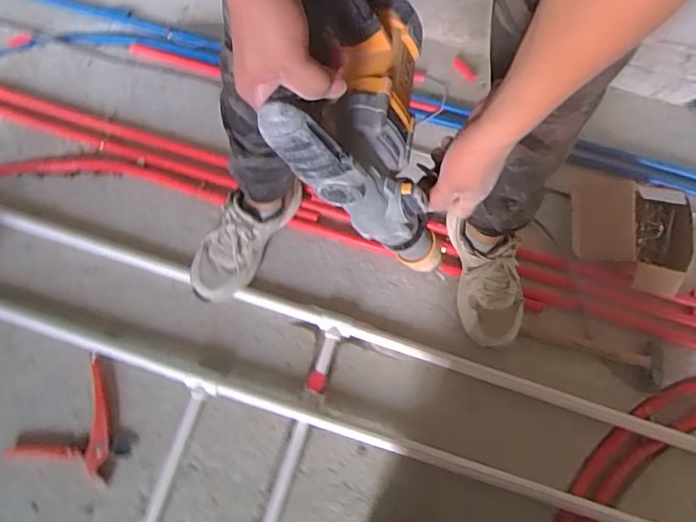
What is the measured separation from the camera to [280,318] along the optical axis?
96.0 cm

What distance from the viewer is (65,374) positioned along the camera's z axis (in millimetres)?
877

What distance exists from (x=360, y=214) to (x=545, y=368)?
571mm

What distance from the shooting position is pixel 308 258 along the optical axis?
1000mm

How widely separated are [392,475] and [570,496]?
303 millimetres

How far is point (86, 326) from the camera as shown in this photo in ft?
3.02

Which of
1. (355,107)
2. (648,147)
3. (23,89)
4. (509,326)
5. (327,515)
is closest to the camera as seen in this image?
(355,107)

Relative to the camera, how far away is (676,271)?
96.3 cm

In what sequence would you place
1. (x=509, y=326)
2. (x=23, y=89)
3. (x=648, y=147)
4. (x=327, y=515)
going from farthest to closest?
1. (x=648, y=147)
2. (x=23, y=89)
3. (x=509, y=326)
4. (x=327, y=515)

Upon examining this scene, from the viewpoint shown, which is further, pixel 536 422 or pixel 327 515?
pixel 536 422

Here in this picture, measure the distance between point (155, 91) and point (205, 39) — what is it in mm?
184

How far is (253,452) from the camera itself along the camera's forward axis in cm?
85.5

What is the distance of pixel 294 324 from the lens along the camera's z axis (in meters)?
0.95

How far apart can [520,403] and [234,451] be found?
0.51 meters

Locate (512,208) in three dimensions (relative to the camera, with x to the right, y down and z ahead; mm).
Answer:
(261, -84, 814)

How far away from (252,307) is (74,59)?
0.77 metres

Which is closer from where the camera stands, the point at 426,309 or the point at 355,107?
the point at 355,107

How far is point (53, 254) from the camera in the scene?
0.95 meters

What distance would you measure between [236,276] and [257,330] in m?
0.12

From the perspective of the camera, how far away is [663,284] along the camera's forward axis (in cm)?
96.4

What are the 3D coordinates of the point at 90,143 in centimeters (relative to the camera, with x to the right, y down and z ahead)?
(-56.8, -25.9, 108.1)

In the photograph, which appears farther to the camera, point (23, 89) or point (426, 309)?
point (23, 89)

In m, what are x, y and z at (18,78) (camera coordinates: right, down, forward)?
(-0.759, -0.419, 1.122)
